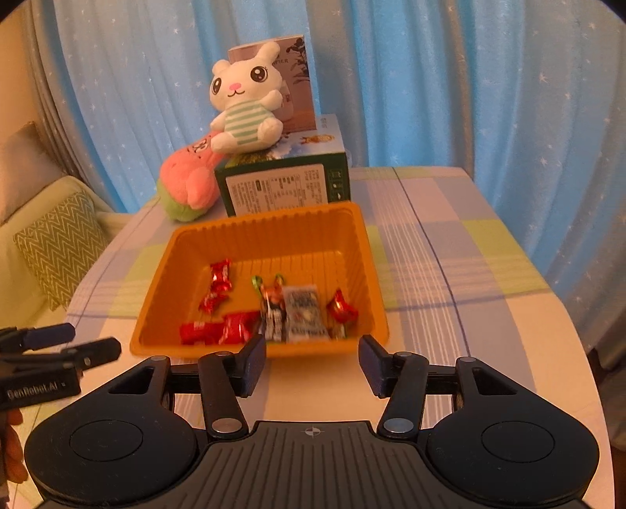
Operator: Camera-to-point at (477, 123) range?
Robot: Maybe 53.3 cm.
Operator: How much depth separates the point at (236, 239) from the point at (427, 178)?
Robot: Something like 16.0 cm.
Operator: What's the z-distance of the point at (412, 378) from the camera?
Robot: Maybe 7.9 cm.
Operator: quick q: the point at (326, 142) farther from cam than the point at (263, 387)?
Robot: Yes
